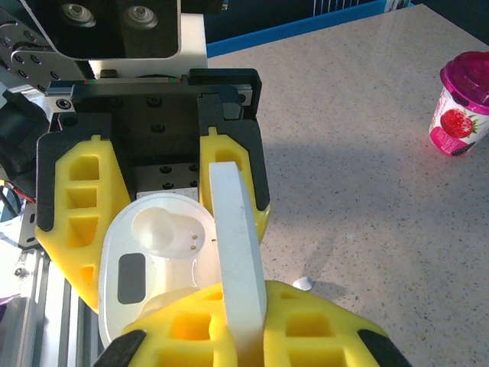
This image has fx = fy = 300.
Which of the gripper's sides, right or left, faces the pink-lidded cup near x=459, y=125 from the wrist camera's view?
right
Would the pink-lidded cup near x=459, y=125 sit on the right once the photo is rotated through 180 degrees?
no
